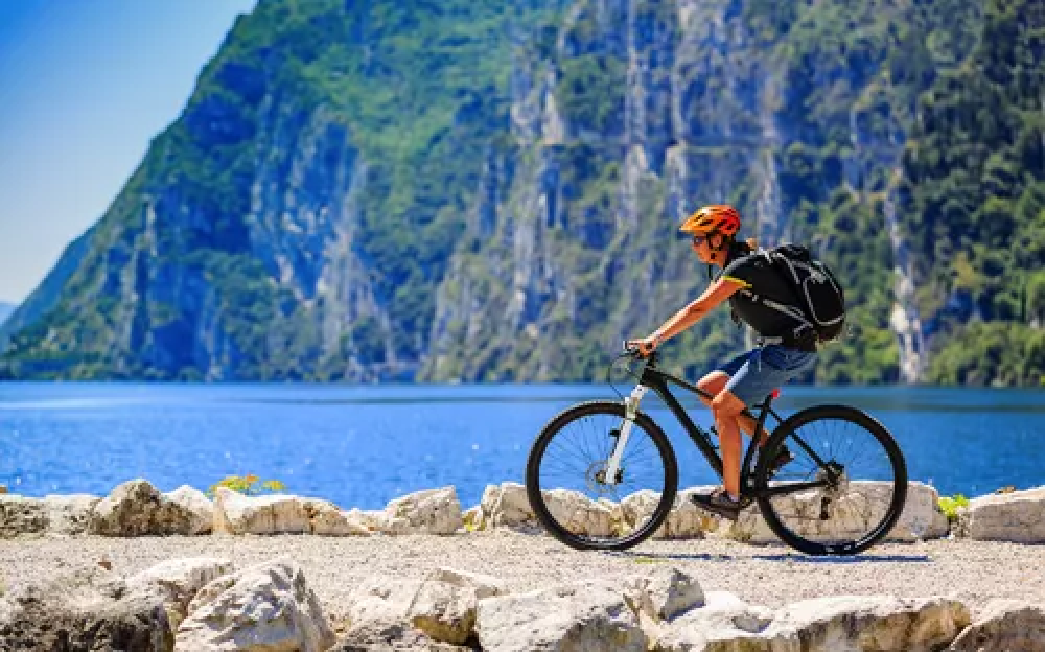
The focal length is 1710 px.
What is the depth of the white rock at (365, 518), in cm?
1449.2
